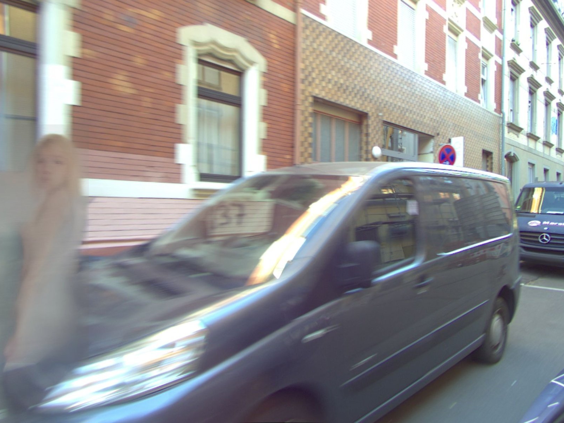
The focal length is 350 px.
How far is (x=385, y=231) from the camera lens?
9.11 feet

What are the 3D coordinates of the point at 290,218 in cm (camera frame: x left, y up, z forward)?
(-5, -4, 205)

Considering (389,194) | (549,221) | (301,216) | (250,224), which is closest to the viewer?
(301,216)

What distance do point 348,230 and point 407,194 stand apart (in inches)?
25.0

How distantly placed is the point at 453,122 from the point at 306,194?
11.3 meters

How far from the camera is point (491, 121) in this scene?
13759 millimetres

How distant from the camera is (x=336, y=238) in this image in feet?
10.6

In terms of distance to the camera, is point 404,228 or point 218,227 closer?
point 218,227

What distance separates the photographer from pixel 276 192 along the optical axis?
7.63 ft

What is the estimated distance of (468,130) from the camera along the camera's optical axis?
12430 mm

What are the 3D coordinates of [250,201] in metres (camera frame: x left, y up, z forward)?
(0.22, 0.07, 2.41)

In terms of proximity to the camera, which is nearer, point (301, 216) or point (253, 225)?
point (301, 216)

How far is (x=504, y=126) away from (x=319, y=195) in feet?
52.4

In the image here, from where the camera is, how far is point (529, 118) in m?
17.2

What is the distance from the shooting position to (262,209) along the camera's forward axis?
7.31 ft

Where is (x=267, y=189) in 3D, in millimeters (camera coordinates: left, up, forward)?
(102, 153, 2465)

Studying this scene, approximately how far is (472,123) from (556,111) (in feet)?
40.0

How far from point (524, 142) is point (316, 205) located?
1888 cm

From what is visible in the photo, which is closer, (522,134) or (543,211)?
(543,211)

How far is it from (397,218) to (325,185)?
3.02 ft

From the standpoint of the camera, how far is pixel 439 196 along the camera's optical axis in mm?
2721

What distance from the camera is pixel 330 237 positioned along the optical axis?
321 centimetres

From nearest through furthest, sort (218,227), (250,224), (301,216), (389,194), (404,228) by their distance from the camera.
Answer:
(301,216) → (250,224) → (218,227) → (404,228) → (389,194)
